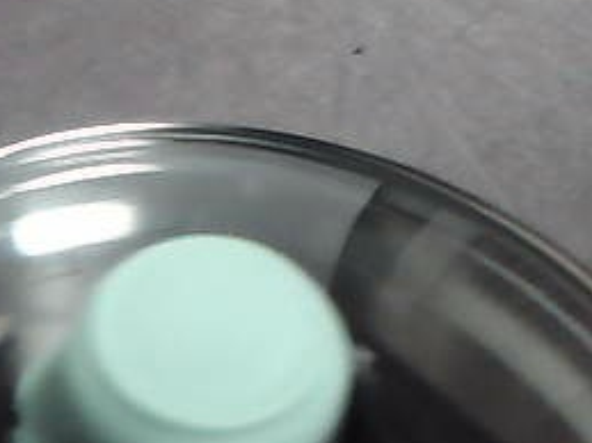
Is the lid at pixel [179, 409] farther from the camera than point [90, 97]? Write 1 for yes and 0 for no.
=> 0
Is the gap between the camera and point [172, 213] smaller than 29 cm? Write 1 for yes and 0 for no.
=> 1
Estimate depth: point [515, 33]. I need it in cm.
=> 47.7 cm
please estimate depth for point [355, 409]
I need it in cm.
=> 10.6 cm
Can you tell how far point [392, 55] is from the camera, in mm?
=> 458 mm
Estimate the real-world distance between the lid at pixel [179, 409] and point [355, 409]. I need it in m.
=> 0.017 m
